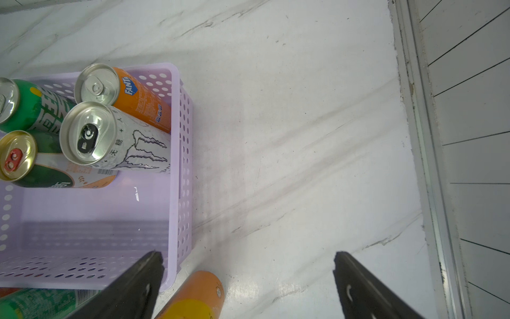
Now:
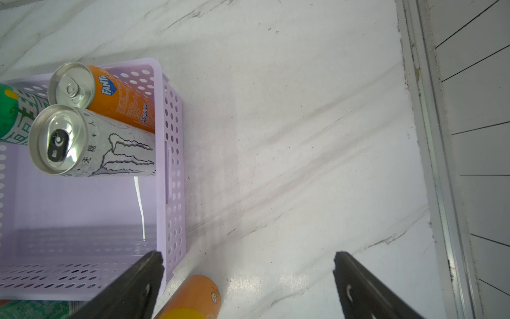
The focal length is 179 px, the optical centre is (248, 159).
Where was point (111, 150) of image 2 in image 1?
[134, 145]
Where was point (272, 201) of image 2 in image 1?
[276, 201]
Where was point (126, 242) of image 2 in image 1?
[133, 237]
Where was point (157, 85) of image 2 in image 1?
[175, 88]
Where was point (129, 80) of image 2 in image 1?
[146, 82]
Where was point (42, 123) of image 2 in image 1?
[72, 117]
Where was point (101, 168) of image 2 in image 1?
[124, 161]
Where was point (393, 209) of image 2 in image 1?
[389, 212]
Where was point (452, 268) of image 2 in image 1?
[443, 270]
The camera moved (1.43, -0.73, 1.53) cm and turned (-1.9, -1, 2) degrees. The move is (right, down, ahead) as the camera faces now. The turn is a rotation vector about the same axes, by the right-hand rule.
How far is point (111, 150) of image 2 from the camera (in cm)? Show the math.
In image 1: (134, 145)
Lens distortion: small
Corrected for the turn = (134, 145) rotated by (1.9, 1, -2) degrees = (138, 143)
Parallax in x = 138 - 111 = 27 px
Pixels from centre = 138 - 248 = -110 px
Depth = (focal length * move right - pixels from centre * move ahead) / parallax = (179 * 1.43 - (-110) * 1.53) / 27 = (255.97 - (-168.3)) / 27 = 424.27 / 27 = 15.7 cm
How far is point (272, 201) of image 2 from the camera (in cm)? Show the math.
In image 1: (276, 201)
Lens distortion: small
Corrected for the turn = (276, 201) rotated by (1.9, 1, -2) degrees = (280, 194)
Parallax in x = 280 - 272 = 8 px, too small to triangulate
Depth: about 26.2 cm
